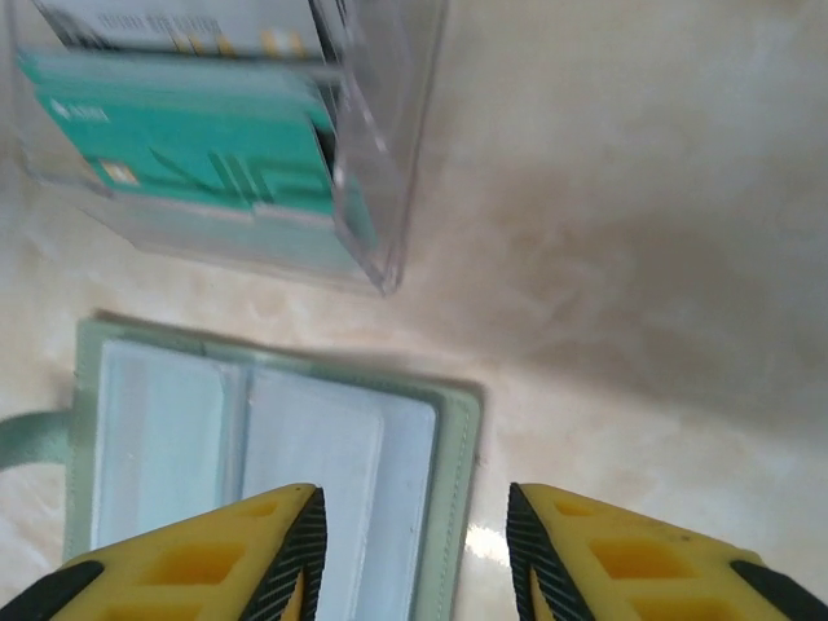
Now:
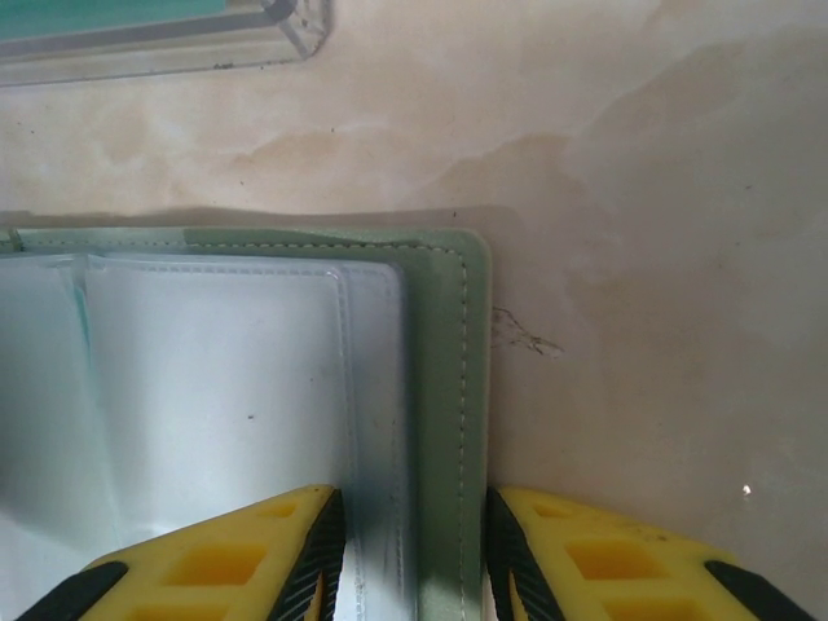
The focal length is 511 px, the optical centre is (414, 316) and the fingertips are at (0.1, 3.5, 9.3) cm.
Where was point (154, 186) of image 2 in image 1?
[281, 333]
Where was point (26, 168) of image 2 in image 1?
[203, 306]
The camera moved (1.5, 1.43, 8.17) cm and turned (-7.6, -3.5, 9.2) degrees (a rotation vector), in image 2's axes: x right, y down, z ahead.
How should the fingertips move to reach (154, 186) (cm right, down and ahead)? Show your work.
In image 1: (281, 333)
Lens distortion: small
Without the rotation = (281, 333) rotated by (7.6, 3.5, -9.2) degrees = (313, 284)
Disparity in x = 313 - 154 = 159 px
Pixels from centre = 313 - 414 = -101 px
Depth = (focal length · move right - pixels from centre · move ahead) / disparity = (511 · 1.5 - (-101) · 8.17) / 159 = (766.5 - (-825.17)) / 159 = 1591.67 / 159 = 10.0 cm
Right of the camera = (x - centre x) · depth / focal length = (154 - 414) · 10.0 / 511 = -5.1 cm
Down from the camera = (y - centre y) · depth / focal length = (186 - 316) · 10.0 / 511 = -2.5 cm
Offset = (right, down, depth) - fingertips = (-5.1, -2.5, 10.0) - (0.1, 3.5, 9.3) = (-5.2, -6.0, 0.7) cm
If I closed now, would that point be between the fingertips? no
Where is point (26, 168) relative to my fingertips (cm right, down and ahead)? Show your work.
In image 1: (203, 306)
Lens distortion: small
Without the rotation = (203, 306) rotated by (7.6, 3.5, -9.2) degrees = (233, 270)
Disparity in x = 233 - 26 = 207 px
Pixels from centre = 233 - 414 = -181 px
Depth = (focal length · move right - pixels from centre · move ahead) / disparity = (511 · 1.5 - (-181) · 8.17) / 207 = (766.5 - (-1478.77)) / 207 = 2245.27 / 207 = 10.8 cm
Right of the camera = (x - centre x) · depth / focal length = (26 - 414) · 10.8 / 511 = -8.2 cm
Down from the camera = (y - centre y) · depth / focal length = (168 - 316) · 10.8 / 511 = -3.1 cm
Offset = (right, down, depth) - fingertips = (-8.2, -3.1, 10.8) - (0.1, 3.5, 9.3) = (-8.3, -6.6, 1.5) cm
If I closed now, would that point be between the fingertips? no
